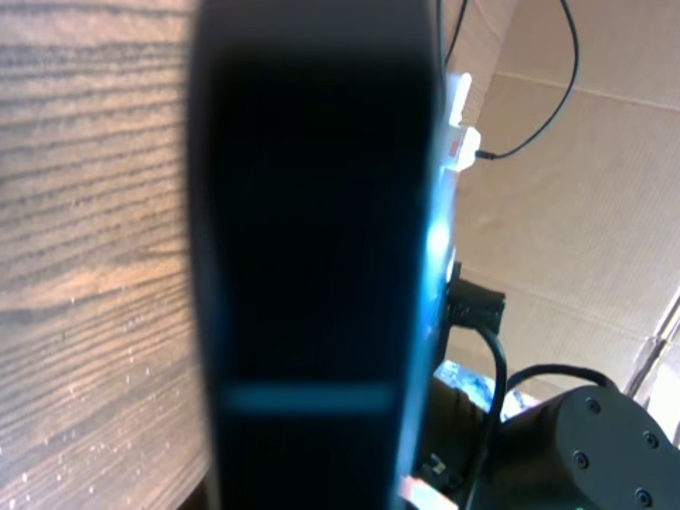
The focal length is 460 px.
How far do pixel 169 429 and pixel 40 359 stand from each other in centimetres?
11.8

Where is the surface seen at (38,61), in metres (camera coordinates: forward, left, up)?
(0.123, 0.085, 0.055)

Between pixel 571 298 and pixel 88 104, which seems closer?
pixel 88 104

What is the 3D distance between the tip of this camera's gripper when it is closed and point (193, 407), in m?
0.207

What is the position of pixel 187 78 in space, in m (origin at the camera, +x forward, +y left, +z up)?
(0.178, 0.061, 0.070)

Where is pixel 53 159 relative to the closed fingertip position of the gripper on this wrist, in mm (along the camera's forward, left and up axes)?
(42, 82, 64)

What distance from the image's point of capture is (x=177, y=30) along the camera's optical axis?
0.540ft

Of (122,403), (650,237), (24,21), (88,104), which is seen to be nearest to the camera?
(24,21)

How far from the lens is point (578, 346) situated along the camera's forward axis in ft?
3.137

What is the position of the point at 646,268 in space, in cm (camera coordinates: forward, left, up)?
(87.2, -55.3, -2.4)

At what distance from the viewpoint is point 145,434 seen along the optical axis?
0.775 feet

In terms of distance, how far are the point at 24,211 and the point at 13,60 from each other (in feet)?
0.144

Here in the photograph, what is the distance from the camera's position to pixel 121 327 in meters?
0.192

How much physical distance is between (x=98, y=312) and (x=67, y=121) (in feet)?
0.253

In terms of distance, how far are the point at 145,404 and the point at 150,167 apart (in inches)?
4.90

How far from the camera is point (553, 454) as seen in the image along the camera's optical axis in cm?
21.0

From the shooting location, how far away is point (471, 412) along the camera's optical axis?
281 mm

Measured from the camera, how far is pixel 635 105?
0.821 metres

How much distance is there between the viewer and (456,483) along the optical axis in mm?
268

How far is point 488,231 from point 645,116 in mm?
324

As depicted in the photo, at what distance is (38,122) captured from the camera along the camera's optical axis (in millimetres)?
129

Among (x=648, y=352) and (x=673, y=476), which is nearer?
(x=673, y=476)

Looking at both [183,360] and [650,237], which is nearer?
[183,360]

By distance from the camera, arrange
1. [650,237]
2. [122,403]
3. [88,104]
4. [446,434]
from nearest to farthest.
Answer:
[88,104] < [122,403] < [446,434] < [650,237]

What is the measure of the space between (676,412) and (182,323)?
40.21 inches

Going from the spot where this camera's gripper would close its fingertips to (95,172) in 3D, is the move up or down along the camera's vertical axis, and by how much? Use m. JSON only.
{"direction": "up", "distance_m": 0.063}

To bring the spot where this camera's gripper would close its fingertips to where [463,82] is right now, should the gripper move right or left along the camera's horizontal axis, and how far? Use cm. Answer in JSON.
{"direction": "right", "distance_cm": 14.9}
